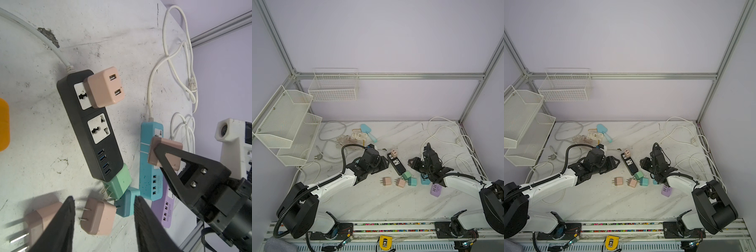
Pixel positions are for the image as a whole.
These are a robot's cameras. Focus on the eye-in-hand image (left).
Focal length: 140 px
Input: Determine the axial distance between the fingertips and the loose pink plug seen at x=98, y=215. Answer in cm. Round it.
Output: 7 centimeters
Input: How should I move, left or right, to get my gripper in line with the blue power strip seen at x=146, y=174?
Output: right
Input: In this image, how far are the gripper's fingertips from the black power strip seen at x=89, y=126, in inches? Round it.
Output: 5 inches
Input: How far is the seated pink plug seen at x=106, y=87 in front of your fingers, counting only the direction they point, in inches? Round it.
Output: 4 inches
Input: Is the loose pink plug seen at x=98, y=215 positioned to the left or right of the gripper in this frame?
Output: left
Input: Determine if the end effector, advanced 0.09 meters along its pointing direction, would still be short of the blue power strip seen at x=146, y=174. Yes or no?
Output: yes
